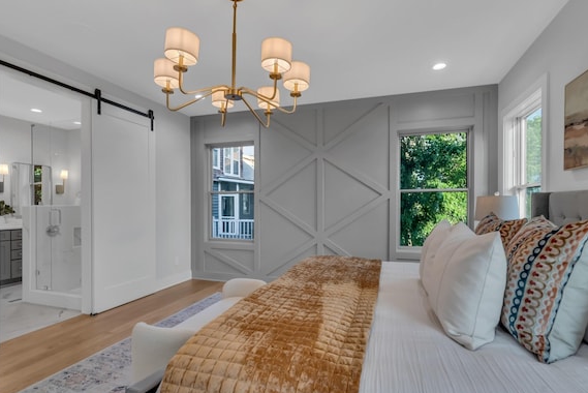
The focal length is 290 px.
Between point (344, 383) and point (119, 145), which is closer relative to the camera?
point (344, 383)

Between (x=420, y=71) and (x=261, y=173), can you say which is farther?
(x=261, y=173)

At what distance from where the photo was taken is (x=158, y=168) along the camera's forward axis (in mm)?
4159

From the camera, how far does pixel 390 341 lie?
108cm

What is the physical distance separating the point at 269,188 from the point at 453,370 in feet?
11.9

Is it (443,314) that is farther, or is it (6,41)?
(6,41)

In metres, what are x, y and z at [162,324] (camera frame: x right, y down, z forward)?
(-1.31, 1.28, 2.92)

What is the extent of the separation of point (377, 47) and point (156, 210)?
11.1 feet

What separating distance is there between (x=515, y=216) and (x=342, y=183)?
1989mm

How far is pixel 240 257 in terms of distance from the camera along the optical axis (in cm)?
454

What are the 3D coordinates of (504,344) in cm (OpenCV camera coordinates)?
(75, 53, 103)

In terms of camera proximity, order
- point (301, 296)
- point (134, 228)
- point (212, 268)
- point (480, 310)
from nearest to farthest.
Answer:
1. point (480, 310)
2. point (301, 296)
3. point (134, 228)
4. point (212, 268)

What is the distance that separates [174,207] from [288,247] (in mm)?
1835

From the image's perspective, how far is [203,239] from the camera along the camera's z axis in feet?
15.6

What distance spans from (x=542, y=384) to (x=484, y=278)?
34 centimetres

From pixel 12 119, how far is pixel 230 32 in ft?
15.3

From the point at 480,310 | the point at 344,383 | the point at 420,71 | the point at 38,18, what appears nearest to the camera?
the point at 344,383

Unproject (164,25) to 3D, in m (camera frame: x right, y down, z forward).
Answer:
(-1.02, -1.35, 2.37)

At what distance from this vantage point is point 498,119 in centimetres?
338

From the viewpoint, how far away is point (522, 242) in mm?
1197

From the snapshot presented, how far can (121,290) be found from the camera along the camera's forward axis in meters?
3.50

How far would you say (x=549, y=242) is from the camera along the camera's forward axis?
1.02m

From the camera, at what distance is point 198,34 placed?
2.48 meters
